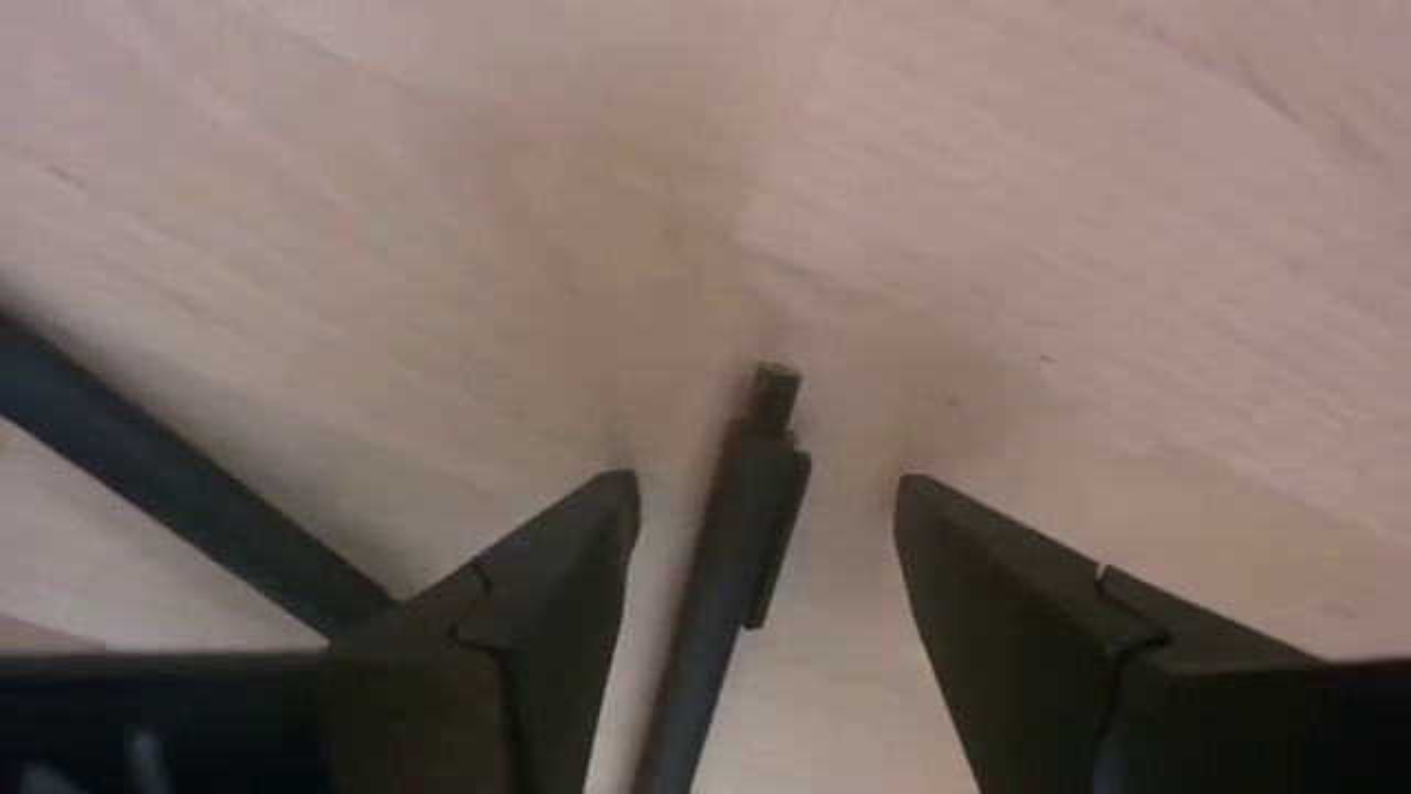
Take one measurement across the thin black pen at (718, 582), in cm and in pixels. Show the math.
Physical span ≈ 1.2 cm
Opposite edges: (689, 574), (770, 596)
Span in pixels = √((770 - 689)² + (596 - 574)²) = 84 px
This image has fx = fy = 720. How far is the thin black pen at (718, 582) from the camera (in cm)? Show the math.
Distance from the camera = focal length × physical span / span in pixels = 720 × 1.2 / 84 = 10.3 cm
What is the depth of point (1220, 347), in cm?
10.0
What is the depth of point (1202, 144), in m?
0.091
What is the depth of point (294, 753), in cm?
3.6
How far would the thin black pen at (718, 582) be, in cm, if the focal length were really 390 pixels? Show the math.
Distance from the camera = focal length × physical span / span in pixels = 390 × 1.2 / 84 = 5.6 cm
